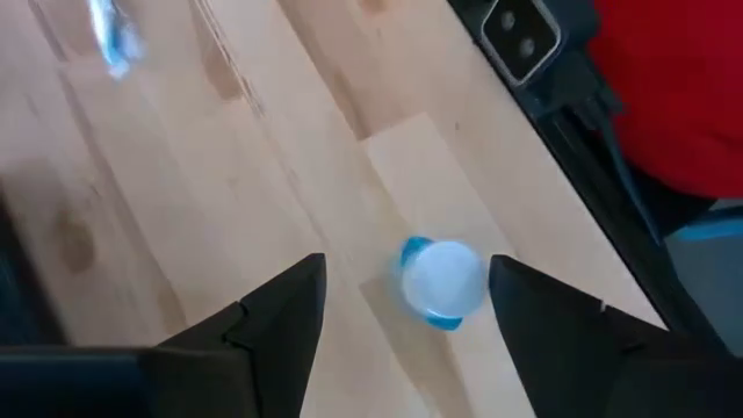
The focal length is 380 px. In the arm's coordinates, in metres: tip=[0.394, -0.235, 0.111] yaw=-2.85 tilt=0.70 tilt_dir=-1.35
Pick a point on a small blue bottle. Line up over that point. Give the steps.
Small blue bottle: at (442, 282)
Going straight down, the gripper lands at: (384, 310)
Offset right in the picture ~ 0.013 m
Offset up in the picture ~ 0.000 m
Picture right, in the arm's axes = (cos(yaw), sin(yaw)) = (cos(-2.85), sin(-2.85)) = (-0.958, -0.287)
Picture up, in the arm's axes = (-sin(yaw), cos(yaw)) = (0.287, -0.958)
Move = offset right * picture right + offset up * picture up = 0.013 * (-0.958, -0.287) + 0.000 * (0.287, -0.958) = (-0.012, -0.004) m
Target = tip + move = (0.394, -0.235) + (-0.012, -0.004) = (0.382, -0.239) m
Length of the move = sqrt((-0.012)**2 + (-0.004)**2) = 0.013 m
Lined up already (within 0.02 m)? 0.013 < 0.02, so yes
